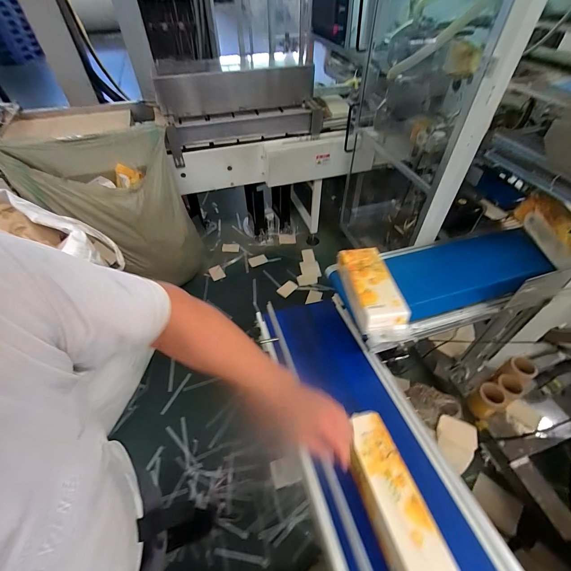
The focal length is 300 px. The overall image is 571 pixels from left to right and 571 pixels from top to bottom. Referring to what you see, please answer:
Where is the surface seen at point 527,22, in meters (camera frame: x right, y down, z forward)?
(0.631, -0.686, 0.775)

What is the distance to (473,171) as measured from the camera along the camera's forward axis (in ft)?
4.913

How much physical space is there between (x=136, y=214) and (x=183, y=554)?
140.2 centimetres

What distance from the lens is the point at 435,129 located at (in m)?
1.326

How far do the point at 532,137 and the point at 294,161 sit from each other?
3.573 ft

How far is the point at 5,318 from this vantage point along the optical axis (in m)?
0.215

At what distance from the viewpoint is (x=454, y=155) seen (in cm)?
107.5

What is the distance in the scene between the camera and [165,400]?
1503 millimetres

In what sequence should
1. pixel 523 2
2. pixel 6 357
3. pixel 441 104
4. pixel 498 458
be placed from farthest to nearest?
pixel 441 104 → pixel 498 458 → pixel 523 2 → pixel 6 357

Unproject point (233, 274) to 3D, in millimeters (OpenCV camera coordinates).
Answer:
(-363, -73, 2059)

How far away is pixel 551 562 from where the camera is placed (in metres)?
1.097

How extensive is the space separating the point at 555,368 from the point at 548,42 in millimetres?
1519

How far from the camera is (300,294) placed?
1.973 meters

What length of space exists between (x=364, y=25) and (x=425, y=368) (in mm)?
1780

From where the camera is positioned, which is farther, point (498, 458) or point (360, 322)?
point (498, 458)

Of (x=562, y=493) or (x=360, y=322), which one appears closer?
(x=360, y=322)

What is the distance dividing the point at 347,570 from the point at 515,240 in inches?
52.46

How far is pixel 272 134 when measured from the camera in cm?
162.0

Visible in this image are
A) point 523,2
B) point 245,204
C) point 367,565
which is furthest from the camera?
point 245,204

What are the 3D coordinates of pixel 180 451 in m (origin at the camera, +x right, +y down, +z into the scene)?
(-0.477, 0.753, 1.344)

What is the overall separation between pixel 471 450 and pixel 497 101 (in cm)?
116.2

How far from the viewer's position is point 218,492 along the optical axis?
124.2 centimetres

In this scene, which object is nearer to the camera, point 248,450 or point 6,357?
point 6,357
